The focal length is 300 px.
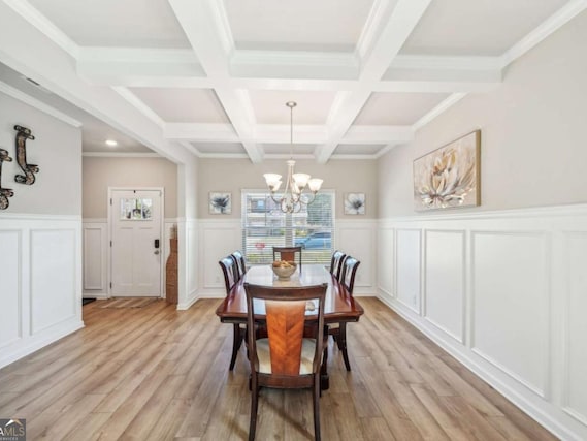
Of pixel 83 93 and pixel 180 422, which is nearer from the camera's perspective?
pixel 180 422

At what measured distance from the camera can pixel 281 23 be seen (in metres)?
1.91

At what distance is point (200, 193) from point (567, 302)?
491 centimetres

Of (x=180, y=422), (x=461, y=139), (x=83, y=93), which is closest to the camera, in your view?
(x=180, y=422)

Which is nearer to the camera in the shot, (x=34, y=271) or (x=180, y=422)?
(x=180, y=422)

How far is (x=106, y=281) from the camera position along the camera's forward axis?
201 inches

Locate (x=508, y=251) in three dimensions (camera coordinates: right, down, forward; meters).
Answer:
(1.66, 0.24, 2.31)

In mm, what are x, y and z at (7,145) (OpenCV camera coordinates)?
(-2708, -713, 2773)

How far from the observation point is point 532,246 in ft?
6.84

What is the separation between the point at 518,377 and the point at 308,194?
152 inches

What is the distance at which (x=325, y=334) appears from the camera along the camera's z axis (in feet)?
7.76

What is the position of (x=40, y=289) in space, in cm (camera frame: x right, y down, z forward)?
(-270, 74, 313)

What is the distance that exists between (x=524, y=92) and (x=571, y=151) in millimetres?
623

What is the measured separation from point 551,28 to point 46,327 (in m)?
5.13

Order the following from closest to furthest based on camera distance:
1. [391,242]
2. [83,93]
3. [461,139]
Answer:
[83,93] < [461,139] < [391,242]

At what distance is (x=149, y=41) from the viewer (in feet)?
7.00

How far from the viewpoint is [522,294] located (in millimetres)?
2177

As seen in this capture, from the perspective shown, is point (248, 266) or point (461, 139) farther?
point (248, 266)

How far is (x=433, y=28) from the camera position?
197 cm

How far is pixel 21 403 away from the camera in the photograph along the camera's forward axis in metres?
2.16

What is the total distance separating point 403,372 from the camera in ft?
8.70

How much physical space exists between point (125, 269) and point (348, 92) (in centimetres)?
468

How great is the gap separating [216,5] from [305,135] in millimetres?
2306
